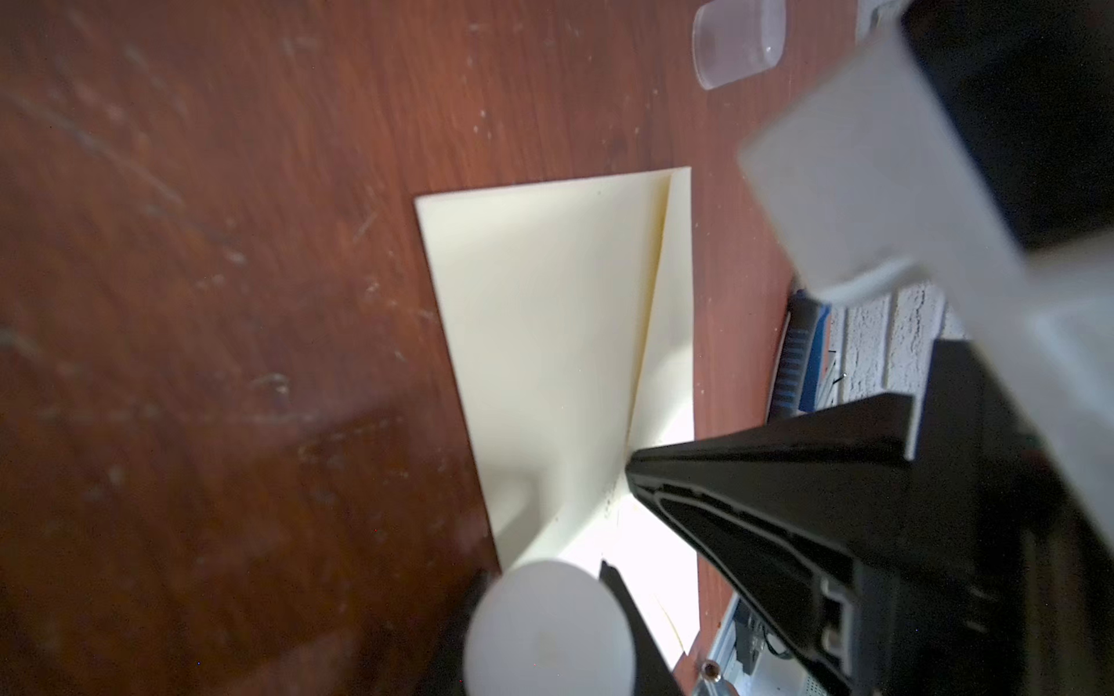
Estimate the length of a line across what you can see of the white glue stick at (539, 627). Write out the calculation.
Actual size ≈ 2.4 cm
Opposite edges: (469, 627), (628, 627)
Size in pixels = 628 − 469 = 159 px
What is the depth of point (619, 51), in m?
0.11
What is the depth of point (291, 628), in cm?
6.6
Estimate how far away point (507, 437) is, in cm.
9.7
